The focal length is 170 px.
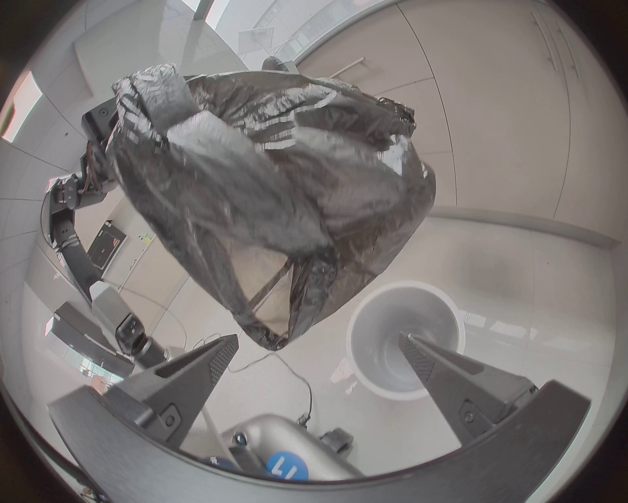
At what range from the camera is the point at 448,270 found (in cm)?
50.3

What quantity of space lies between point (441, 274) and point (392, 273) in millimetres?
190

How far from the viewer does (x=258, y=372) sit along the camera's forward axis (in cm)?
62.2

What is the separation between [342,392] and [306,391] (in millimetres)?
134

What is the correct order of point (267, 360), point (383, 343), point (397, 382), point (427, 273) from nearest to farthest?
point (397, 382) < point (383, 343) < point (427, 273) < point (267, 360)

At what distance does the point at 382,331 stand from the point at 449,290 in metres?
0.283

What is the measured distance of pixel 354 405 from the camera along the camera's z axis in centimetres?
39.6

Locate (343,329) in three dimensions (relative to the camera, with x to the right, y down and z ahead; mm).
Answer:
(109, 290, 592)

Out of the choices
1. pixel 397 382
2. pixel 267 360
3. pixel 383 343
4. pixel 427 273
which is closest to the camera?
pixel 397 382

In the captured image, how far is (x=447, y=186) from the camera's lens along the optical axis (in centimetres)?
46.6

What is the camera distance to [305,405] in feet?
1.492

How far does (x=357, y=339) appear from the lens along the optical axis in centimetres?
34.1

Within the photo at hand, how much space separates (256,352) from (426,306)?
2.418 feet

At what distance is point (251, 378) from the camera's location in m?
0.616

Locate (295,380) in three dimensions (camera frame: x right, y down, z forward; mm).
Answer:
(-69, 482, 541)

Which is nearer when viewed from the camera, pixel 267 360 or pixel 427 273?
pixel 427 273

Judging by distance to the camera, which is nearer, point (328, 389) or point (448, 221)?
point (328, 389)

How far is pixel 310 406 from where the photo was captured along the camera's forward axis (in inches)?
17.53

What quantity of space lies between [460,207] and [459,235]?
0.393 ft

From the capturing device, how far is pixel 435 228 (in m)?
0.634

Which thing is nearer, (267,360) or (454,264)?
(454,264)

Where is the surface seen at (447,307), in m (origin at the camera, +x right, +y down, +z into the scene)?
(0.254, 0.105, 0.261)

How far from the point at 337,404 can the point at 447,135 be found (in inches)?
34.31
